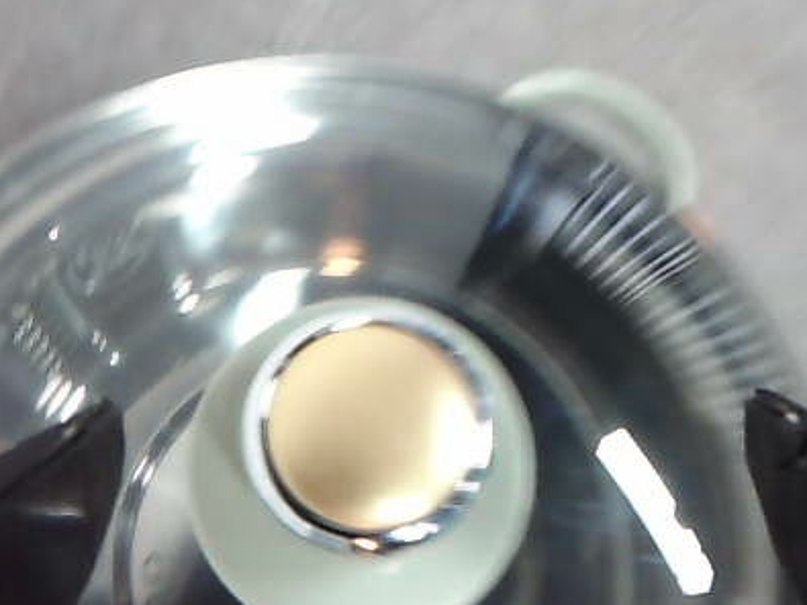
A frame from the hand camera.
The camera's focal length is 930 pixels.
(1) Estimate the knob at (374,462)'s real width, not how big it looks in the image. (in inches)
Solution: 2.7 inches
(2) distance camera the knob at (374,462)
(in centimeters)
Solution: 16.8 centimeters
